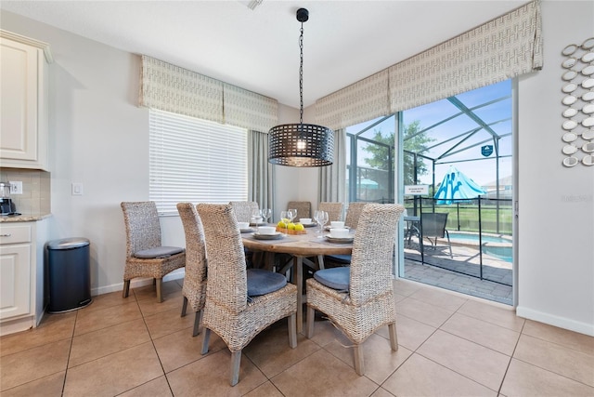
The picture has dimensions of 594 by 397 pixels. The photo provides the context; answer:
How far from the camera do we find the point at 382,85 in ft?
10.5

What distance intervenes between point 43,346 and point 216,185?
2.42 metres

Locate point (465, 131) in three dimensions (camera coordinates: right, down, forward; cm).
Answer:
(209, -83, 290)

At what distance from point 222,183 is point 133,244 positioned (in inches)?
58.6

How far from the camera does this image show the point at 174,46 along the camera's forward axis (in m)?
2.74

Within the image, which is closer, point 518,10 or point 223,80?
point 518,10

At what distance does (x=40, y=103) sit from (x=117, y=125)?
695 mm

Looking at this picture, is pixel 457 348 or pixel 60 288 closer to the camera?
pixel 457 348

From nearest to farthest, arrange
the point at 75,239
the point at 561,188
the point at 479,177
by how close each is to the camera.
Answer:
the point at 561,188 < the point at 75,239 < the point at 479,177

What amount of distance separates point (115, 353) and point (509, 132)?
4016 mm

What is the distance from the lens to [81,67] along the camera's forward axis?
2.59 m

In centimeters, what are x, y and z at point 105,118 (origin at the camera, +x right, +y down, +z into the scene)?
(-223, -93, 273)

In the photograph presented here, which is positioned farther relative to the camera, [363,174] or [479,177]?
[363,174]

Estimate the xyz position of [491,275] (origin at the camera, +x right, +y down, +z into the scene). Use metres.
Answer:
(2.50, 0.99, 3.01)

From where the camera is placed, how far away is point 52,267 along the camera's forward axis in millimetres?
2191

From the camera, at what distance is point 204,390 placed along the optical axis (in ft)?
4.31

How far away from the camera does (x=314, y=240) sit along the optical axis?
1.86m

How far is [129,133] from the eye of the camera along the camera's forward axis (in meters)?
2.89

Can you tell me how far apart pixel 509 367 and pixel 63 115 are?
4.45 m

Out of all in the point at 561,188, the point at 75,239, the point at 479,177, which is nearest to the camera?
the point at 561,188

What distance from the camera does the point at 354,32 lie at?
96.7 inches

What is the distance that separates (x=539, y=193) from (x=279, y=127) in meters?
2.42

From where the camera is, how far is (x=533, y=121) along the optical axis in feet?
7.04
